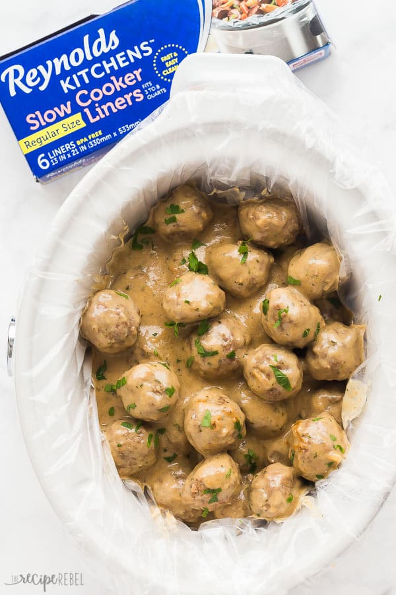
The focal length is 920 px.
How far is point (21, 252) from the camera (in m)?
0.716
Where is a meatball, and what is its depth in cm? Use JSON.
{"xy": [317, 446], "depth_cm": 55.8}
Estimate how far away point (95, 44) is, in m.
0.673
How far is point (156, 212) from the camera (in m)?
0.608
